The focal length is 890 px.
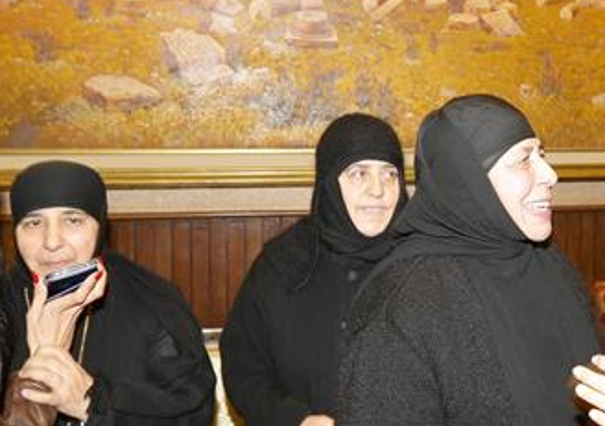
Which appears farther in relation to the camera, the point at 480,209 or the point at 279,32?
the point at 279,32

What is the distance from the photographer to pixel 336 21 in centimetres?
462

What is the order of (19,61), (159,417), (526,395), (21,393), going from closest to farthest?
(526,395) < (21,393) < (159,417) < (19,61)

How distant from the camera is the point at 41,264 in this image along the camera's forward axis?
2.31 m

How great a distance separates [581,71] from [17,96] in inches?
116

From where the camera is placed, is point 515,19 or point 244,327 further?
point 515,19

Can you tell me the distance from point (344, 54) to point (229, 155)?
79cm

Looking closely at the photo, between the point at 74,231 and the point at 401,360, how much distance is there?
1.19 meters

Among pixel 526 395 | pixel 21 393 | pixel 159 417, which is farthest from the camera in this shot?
pixel 159 417

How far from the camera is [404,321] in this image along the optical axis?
1442 mm

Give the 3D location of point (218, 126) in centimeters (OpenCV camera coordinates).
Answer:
(-40, -42, 448)

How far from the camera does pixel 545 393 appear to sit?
1484 mm

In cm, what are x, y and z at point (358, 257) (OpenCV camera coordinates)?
(16, 13, 251)

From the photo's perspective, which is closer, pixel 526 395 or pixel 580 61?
pixel 526 395

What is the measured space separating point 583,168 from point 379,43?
1.35 metres

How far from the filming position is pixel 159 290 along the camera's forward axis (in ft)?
8.00

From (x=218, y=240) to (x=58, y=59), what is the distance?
3.62ft

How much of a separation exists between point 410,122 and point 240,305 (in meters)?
2.34

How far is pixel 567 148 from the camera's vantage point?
4918 millimetres

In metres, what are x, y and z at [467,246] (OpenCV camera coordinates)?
(0.30, 0.06, 1.57)

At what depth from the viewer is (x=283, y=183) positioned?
177 inches

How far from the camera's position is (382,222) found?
2538 mm

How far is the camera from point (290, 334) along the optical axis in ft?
8.01
